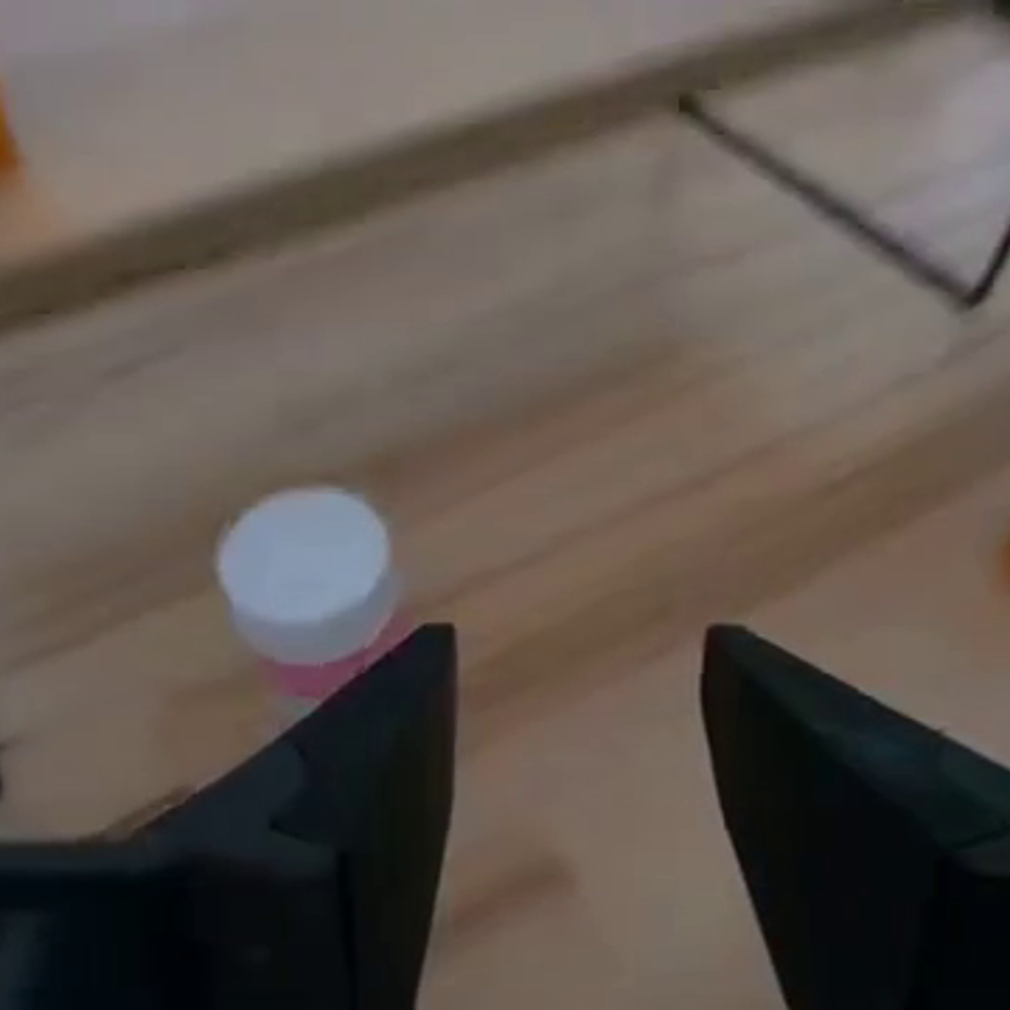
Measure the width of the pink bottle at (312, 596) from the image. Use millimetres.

I'd estimate 37 millimetres.

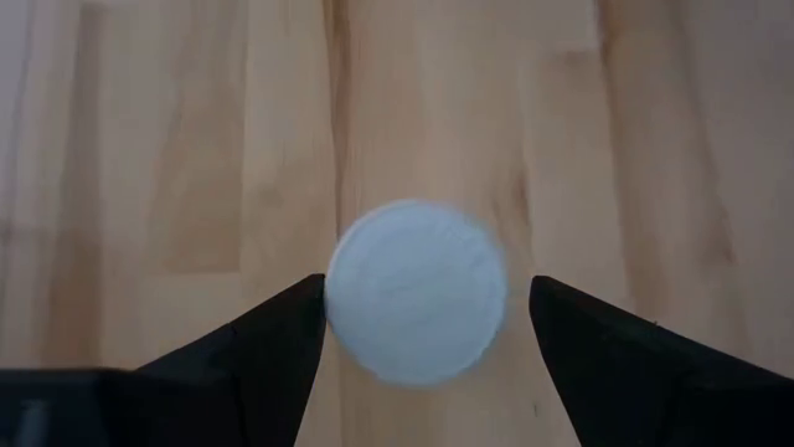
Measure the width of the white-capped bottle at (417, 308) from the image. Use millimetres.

I'd estimate 45 millimetres.

